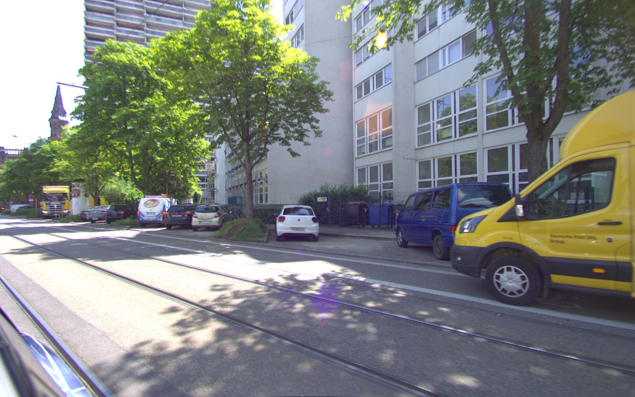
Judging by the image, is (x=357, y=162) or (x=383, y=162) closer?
(x=383, y=162)

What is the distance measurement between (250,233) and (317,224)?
280cm

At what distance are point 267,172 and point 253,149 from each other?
7.17 metres

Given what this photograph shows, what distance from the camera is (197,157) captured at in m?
29.8

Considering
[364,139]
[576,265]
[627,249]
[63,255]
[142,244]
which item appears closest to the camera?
[627,249]

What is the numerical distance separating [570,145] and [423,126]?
18813mm

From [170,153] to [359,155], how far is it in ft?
50.7

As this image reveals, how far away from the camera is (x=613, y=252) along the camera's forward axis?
3.98 metres

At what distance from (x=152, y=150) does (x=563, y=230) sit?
25.5 m

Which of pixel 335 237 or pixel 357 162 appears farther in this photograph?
pixel 357 162

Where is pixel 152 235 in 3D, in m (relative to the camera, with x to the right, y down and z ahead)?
(-8.72, 2.00, 18.04)

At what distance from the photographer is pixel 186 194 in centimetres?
3403

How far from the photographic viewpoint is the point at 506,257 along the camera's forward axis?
16.7ft

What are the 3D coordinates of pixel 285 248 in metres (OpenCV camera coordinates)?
(-0.92, 1.70, 11.36)

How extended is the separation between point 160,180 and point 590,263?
31.8 metres

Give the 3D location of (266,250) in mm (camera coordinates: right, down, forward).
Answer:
(-1563, 1766, 11222)

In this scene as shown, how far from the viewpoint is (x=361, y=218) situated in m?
17.9

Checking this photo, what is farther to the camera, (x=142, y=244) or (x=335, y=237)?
(x=335, y=237)

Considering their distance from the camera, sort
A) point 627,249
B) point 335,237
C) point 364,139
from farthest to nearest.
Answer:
point 364,139
point 335,237
point 627,249

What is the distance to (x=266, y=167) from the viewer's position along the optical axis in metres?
26.9

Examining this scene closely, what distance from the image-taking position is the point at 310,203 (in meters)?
21.5

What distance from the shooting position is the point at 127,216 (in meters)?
26.9

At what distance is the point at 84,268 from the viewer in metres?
8.09
